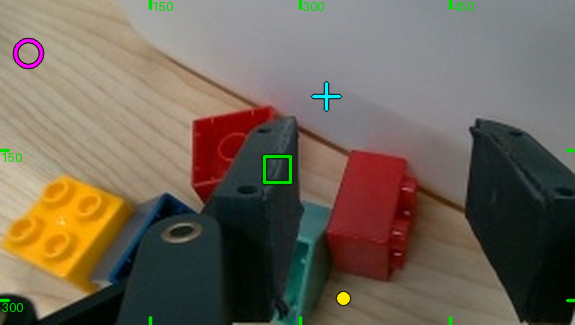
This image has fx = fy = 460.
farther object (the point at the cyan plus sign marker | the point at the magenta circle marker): The point at the magenta circle marker
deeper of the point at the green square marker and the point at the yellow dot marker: The point at the yellow dot marker
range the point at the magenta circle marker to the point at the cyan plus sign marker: 0.19 meters
